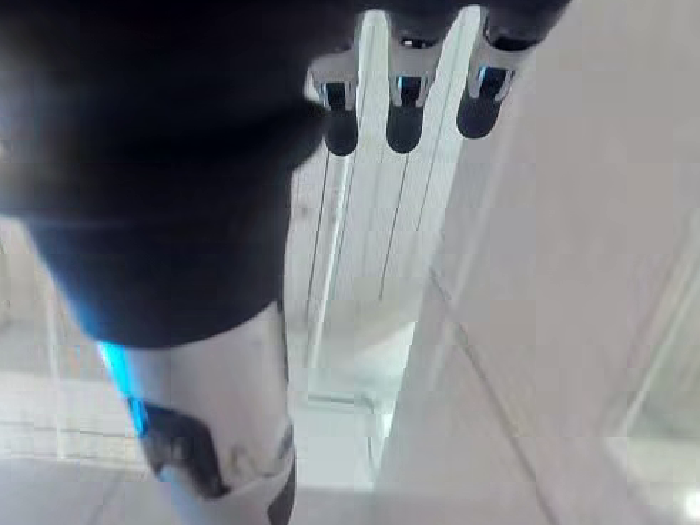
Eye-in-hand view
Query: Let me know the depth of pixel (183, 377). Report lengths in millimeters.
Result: 82 mm
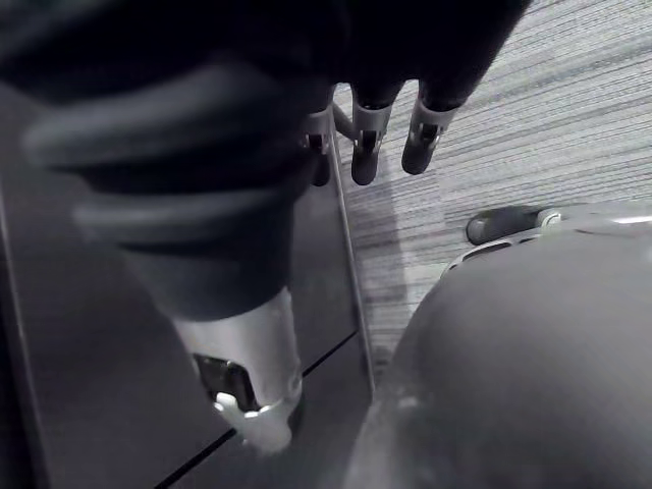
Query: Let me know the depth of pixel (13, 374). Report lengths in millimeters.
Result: 112 mm
